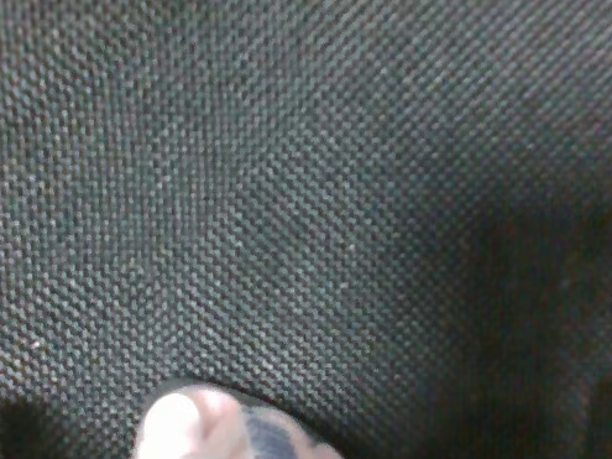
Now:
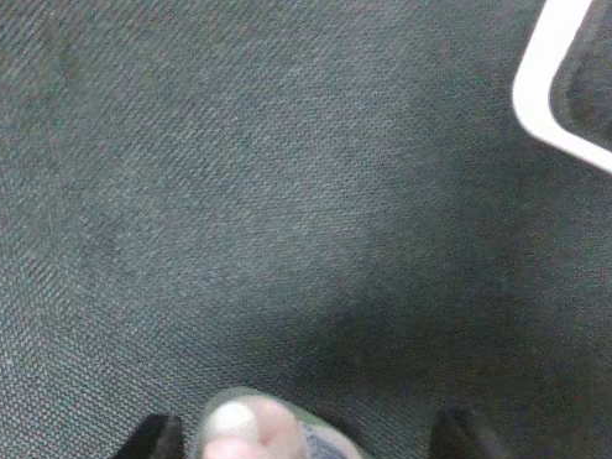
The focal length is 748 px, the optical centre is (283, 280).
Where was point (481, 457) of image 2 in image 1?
on the gripper
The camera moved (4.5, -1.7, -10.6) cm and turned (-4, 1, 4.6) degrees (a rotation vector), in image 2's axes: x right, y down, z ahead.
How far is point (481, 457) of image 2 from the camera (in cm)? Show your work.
Match in image 1: it moves with the camera, so can't triangulate
Depth by eye ~ 10.2 cm
